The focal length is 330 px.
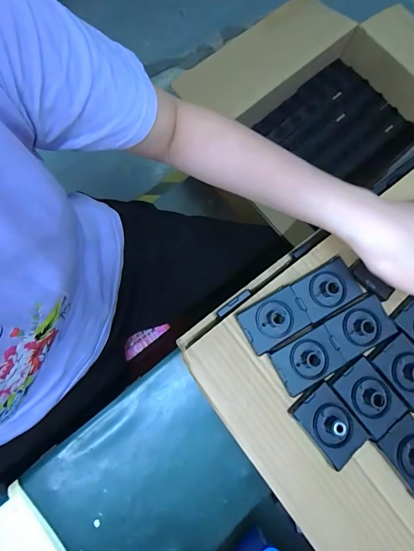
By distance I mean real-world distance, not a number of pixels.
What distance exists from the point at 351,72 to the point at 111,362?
104.0cm

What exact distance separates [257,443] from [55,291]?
21.0 centimetres

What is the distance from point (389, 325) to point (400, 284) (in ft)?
0.18

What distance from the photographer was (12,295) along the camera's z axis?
0.23 meters

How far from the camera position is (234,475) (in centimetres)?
33.5

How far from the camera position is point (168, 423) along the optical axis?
0.35 metres

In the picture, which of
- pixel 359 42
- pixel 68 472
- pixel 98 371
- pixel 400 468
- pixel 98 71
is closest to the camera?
pixel 98 71

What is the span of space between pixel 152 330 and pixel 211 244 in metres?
0.19

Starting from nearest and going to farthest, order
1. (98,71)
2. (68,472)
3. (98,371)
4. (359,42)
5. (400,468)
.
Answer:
(98,71)
(400,468)
(68,472)
(98,371)
(359,42)

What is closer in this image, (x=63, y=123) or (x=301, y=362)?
(x=63, y=123)

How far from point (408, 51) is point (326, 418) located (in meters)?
1.00

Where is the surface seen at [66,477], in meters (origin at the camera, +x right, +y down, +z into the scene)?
(-0.132, 0.189, 0.331)

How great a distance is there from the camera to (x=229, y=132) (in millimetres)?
303

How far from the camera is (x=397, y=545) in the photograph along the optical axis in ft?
0.97

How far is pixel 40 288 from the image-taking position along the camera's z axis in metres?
0.25

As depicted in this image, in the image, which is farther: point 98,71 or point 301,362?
point 301,362

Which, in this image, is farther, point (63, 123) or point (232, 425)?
point (232, 425)

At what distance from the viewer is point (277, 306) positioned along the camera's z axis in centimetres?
30.7

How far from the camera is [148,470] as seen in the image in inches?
13.25

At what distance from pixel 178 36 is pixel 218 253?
45.97 inches

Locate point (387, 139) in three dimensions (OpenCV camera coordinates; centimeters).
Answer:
(52.6, -39.8, 93.5)

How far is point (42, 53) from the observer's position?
18.9 cm

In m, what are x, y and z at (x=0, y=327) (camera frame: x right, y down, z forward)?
(-0.141, 0.035, 0.232)
